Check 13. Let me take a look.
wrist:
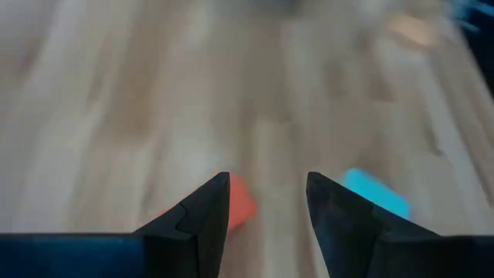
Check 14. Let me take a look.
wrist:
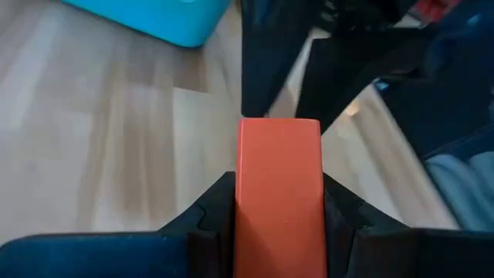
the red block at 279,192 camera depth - 82 mm.
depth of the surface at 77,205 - 134 mm.
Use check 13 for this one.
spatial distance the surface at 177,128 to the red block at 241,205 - 78 mm.
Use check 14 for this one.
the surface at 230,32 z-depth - 296 mm.
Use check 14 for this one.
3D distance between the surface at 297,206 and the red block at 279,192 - 7 mm.
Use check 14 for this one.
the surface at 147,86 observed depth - 198 mm.
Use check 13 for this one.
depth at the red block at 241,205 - 192 mm.
